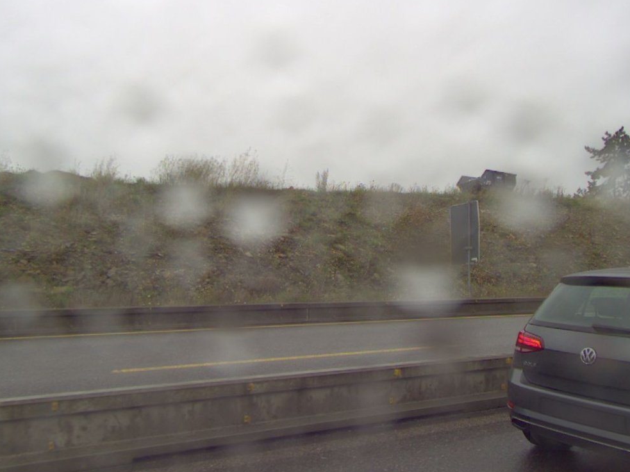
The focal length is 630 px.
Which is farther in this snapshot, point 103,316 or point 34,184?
point 34,184

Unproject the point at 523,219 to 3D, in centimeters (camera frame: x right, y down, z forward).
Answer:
(1142, -87, 3544)

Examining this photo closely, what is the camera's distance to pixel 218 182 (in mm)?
27471

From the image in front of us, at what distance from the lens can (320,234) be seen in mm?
25535

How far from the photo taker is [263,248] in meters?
23.3

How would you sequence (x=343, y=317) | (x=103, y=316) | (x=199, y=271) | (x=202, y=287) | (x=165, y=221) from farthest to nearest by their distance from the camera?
(x=165, y=221)
(x=199, y=271)
(x=202, y=287)
(x=343, y=317)
(x=103, y=316)

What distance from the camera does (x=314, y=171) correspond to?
107 feet

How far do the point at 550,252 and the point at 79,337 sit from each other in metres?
26.9

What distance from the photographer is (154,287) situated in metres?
18.8

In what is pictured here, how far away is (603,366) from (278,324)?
9604mm

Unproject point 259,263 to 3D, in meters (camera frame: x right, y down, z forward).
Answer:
(-1.98, 0.94, 22.11)

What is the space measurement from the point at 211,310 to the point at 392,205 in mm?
19962

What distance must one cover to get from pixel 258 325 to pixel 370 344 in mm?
3146

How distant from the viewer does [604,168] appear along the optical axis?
2950 inches

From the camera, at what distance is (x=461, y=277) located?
26.5 metres

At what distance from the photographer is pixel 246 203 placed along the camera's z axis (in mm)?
26179

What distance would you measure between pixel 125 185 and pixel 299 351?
17245 millimetres

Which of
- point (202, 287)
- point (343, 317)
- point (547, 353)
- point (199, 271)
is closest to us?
point (547, 353)

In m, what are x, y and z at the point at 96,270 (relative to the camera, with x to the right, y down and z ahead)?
(-6.68, 1.01, 18.85)

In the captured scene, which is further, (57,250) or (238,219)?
(238,219)

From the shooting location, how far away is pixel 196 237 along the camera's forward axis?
72.4ft

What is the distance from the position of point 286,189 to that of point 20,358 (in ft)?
70.5

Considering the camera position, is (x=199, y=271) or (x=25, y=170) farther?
(x=25, y=170)
